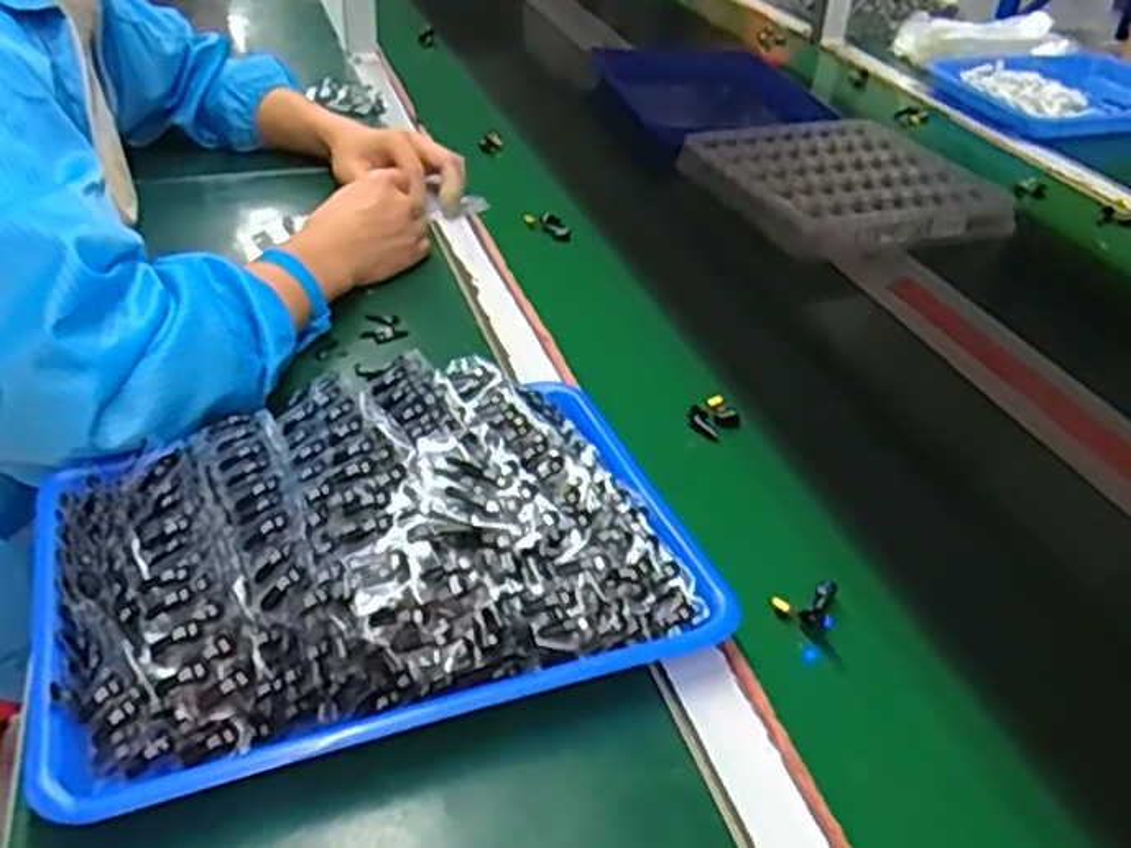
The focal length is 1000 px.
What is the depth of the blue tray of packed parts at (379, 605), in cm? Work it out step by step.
Opposite edges: (22, 778), (722, 577)
True span: about 38.4 cm
Apparent span = sqrt((722 - 22)^2 + (778 - 577)^2) = 728 px
Depth = focal length * true span / apparent span = 1000 * 38.4 / 728 = 52.7 cm
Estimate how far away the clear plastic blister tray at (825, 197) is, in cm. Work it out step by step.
Opposite edges: (678, 157), (1014, 227)
True span: about 35.7 cm
Apparent span = sqrt((1014 - 678)^2 + (227 - 157)^2) = 343 px
Depth = focal length * true span / apparent span = 1000 * 35.7 / 343 = 104.1 cm
